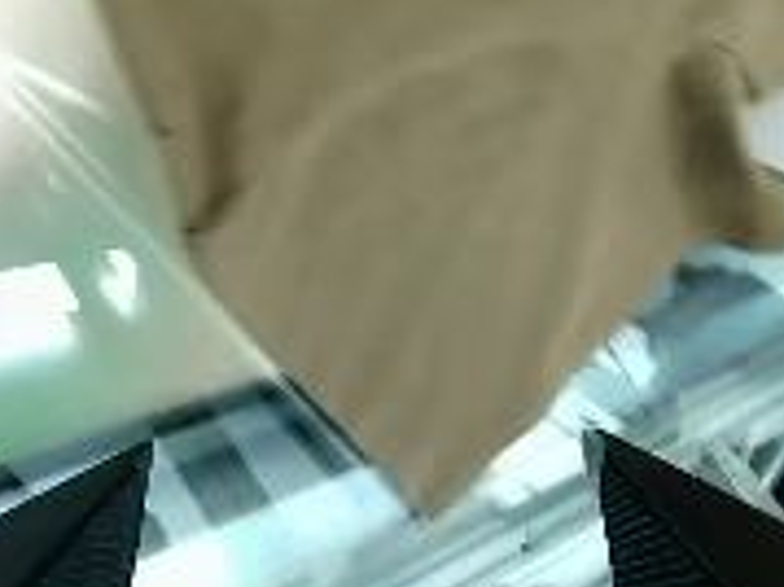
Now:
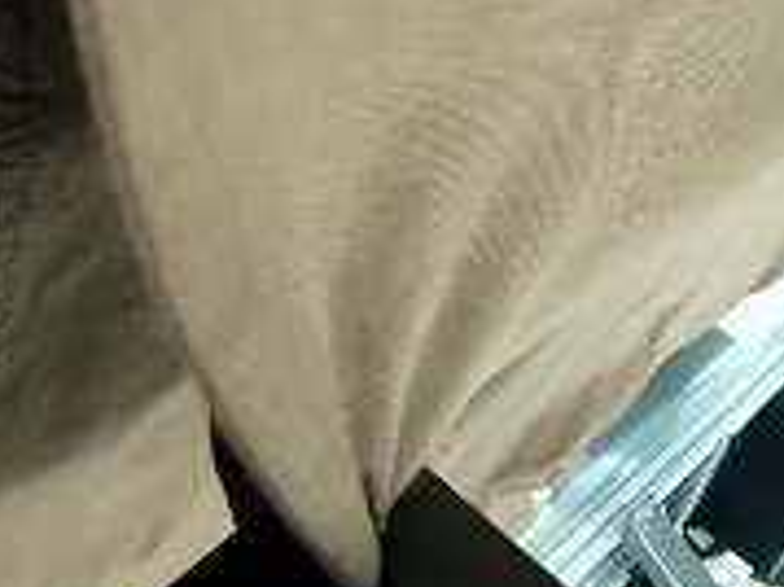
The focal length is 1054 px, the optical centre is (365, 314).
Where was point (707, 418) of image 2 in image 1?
out of view
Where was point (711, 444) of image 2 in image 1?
out of view
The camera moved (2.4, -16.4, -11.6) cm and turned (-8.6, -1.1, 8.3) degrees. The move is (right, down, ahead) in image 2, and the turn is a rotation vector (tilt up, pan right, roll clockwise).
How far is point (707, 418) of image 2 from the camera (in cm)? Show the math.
Match in image 1: out of view, so can't triangulate
Depth by eye ~ 72.1 cm
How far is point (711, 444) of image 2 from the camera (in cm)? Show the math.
Match in image 1: out of view, so can't triangulate
Depth by eye ~ 72.0 cm
